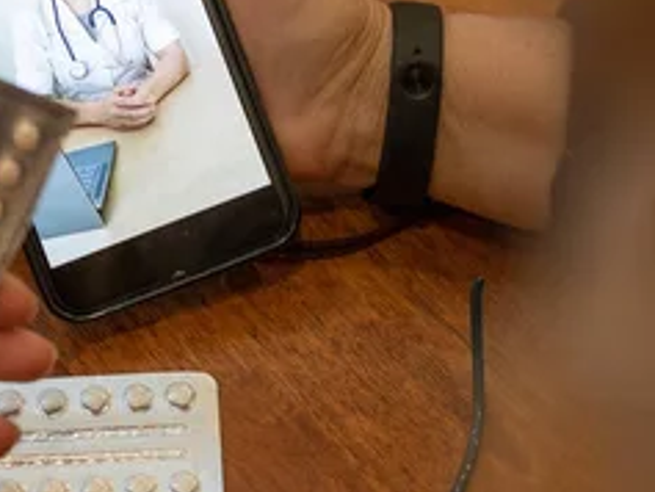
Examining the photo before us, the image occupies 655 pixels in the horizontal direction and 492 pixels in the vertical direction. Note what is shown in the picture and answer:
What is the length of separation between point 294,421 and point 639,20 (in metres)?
0.23

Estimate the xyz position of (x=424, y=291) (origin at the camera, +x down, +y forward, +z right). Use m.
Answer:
(0.02, 0.49, 0.03)

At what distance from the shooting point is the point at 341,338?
0.48 meters

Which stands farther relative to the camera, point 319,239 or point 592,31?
point 319,239

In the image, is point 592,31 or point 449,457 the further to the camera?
point 449,457

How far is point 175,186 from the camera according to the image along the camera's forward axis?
19.0 inches

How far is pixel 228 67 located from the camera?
49 centimetres

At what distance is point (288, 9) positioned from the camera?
1.70ft

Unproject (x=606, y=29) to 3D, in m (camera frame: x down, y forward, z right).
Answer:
(-0.05, 0.29, 0.06)

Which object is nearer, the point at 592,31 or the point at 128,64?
the point at 592,31

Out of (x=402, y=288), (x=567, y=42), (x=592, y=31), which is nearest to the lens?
(x=592, y=31)

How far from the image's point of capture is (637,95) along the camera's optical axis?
28cm

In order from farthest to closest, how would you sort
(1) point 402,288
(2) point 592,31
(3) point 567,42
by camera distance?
1. (1) point 402,288
2. (3) point 567,42
3. (2) point 592,31

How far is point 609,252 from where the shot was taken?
12.8 inches

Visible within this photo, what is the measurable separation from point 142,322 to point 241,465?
0.22ft

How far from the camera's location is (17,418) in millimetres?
453

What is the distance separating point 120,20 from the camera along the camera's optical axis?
484mm

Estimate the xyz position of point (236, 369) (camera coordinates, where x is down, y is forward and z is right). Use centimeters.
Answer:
(4, 47, -3)

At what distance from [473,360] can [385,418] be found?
4 cm

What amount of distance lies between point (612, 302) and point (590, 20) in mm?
65

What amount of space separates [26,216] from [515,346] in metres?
0.19

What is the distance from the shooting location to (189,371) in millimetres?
468

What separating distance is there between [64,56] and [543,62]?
0.59 ft
